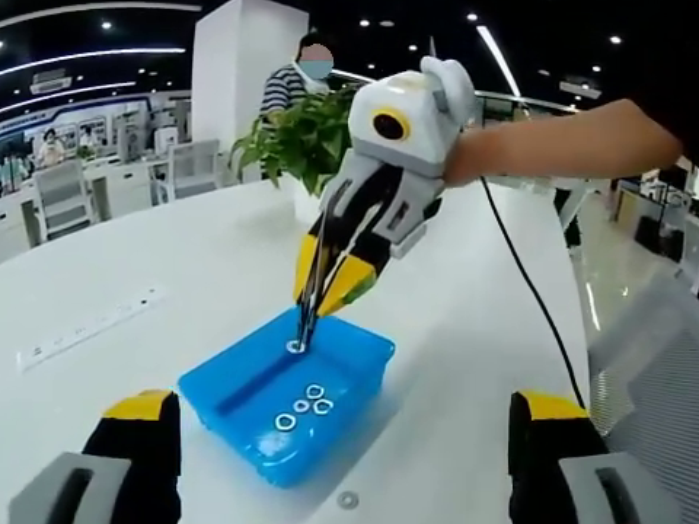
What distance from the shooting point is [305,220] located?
2.492 feet

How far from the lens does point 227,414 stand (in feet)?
0.806

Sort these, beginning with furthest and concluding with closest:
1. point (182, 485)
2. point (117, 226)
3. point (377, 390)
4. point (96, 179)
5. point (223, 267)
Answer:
1. point (96, 179)
2. point (117, 226)
3. point (223, 267)
4. point (377, 390)
5. point (182, 485)

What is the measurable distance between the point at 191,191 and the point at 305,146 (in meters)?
2.088

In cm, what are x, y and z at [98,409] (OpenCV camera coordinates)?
(-25.8, 15.4, 21.0)

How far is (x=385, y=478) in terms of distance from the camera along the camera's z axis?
202 mm

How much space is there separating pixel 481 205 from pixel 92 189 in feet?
8.789

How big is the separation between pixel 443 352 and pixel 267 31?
11.840 feet

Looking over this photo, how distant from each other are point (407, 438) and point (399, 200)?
204 mm

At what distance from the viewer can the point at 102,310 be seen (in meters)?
0.359

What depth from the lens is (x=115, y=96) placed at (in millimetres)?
3658

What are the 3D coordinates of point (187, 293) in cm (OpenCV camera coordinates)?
(-25.4, 5.0, 43.4)

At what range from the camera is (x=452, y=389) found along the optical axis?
0.294 m

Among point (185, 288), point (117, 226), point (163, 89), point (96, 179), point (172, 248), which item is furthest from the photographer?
point (163, 89)

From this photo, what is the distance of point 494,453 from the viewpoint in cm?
21.6

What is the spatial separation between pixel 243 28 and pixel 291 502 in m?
3.557

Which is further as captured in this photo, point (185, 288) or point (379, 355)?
point (185, 288)

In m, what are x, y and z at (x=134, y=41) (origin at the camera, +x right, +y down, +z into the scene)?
(-3.353, -3.471, 2.979)

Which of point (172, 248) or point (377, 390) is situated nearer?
point (377, 390)

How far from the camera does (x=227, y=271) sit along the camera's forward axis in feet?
1.671

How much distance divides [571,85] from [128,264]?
628.7 cm

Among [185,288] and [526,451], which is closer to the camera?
[526,451]

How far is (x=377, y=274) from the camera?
8.33 inches
